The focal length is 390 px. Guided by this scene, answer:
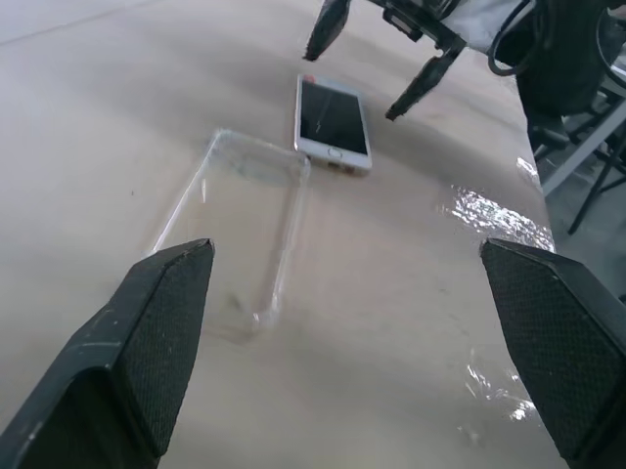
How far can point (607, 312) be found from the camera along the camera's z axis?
0.203ft

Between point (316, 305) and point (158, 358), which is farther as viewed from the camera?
point (316, 305)

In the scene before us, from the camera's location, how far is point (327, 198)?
0.763 ft

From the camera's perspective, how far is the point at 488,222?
10.71 inches

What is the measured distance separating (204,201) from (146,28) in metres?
0.198

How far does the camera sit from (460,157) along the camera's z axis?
323 millimetres

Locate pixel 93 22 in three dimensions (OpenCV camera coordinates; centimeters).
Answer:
(-16.5, -16.0, 28.5)

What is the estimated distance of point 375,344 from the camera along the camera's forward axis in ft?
0.573

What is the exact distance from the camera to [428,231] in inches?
9.58

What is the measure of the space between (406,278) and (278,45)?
0.265 meters

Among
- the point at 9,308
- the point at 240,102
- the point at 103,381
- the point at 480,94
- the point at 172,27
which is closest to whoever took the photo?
the point at 103,381

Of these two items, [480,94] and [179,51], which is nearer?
[179,51]

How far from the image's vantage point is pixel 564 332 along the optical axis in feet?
0.221

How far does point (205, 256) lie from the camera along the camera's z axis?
0.094 meters

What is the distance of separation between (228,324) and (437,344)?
0.328 ft

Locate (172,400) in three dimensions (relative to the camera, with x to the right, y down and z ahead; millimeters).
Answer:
(-27, 31, 72)

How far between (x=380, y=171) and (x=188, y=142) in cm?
12.9

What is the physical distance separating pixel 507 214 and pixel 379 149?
0.107 m

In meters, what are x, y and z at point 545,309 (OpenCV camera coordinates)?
(0.044, 0.014, 0.073)

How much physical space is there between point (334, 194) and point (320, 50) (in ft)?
0.451

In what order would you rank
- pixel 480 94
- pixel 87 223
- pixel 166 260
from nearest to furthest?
pixel 166 260 → pixel 87 223 → pixel 480 94

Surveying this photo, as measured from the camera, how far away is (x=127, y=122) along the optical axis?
220 mm

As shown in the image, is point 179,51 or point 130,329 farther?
point 179,51
